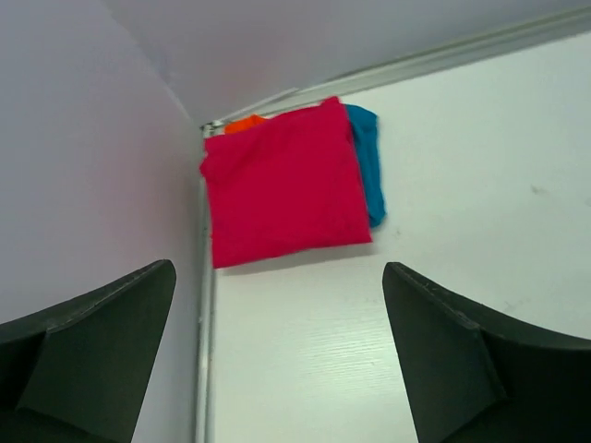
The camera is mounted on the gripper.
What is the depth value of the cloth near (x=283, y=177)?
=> ~52.3 centimetres
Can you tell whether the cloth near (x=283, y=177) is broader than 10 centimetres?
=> yes
